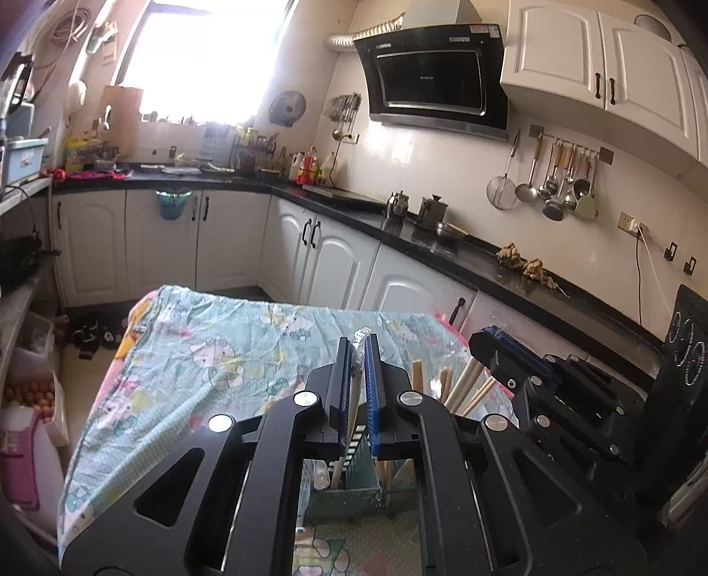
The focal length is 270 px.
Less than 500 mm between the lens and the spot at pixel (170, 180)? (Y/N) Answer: N
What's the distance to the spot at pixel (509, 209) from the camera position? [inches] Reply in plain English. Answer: Seen from the camera, the spot at pixel (509, 209) lies at a depth of 43.0 in.
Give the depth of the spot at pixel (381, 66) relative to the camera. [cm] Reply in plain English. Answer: The distance from the camera to the spot at pixel (381, 66) is 119.9 cm.
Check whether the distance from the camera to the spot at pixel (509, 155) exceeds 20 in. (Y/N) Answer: Y
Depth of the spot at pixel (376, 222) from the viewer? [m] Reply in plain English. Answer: Seen from the camera, the spot at pixel (376, 222) lies at a depth of 1.050 m.
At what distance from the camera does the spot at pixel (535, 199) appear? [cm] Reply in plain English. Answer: Relative to the camera, the spot at pixel (535, 199) sits at a depth of 98.9 cm.
